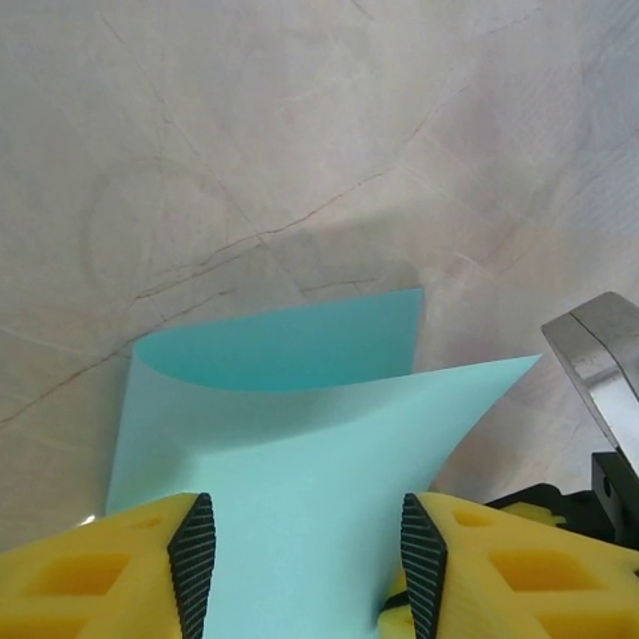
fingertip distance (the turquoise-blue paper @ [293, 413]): 3 cm
